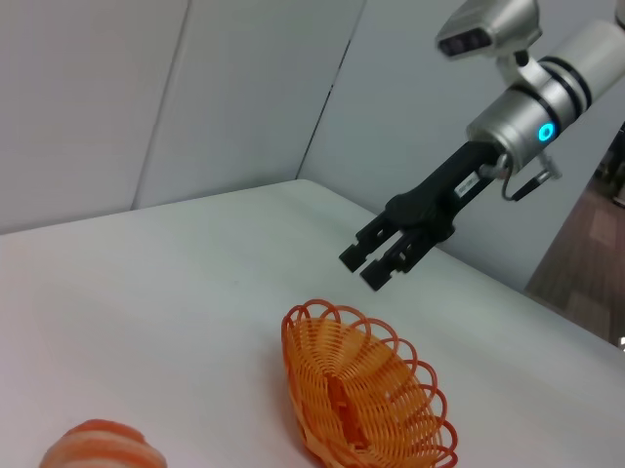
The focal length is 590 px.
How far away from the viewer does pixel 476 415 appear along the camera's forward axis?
55.9 centimetres

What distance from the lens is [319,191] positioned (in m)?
0.991

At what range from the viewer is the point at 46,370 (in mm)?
418

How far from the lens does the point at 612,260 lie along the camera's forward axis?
9.488ft

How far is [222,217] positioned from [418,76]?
1.294 ft

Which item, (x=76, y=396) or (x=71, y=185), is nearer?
(x=76, y=396)

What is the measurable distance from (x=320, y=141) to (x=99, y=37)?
53.6cm

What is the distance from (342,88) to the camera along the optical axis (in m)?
0.975

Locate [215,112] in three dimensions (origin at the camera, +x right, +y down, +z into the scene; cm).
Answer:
(-10.9, -14.9, 71.3)

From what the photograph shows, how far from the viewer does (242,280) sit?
0.627 metres

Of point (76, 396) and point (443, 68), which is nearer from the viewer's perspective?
point (76, 396)

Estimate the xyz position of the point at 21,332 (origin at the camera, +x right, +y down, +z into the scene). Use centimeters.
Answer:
(-20.9, 7.1, 44.3)

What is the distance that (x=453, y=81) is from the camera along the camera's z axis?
2.940ft

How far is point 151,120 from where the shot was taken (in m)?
0.625

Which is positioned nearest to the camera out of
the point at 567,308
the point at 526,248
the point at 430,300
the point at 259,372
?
the point at 259,372

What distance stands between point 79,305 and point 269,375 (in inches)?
6.55

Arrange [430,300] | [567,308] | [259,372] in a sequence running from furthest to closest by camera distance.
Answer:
1. [567,308]
2. [430,300]
3. [259,372]

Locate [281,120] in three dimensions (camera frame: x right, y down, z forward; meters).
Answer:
(-0.036, -0.169, 0.864)

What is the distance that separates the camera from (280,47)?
76.6 centimetres

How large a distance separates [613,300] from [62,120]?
236.1cm

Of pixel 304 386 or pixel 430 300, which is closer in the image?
pixel 304 386

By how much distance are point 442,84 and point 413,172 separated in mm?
141

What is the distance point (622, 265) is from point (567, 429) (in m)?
2.612
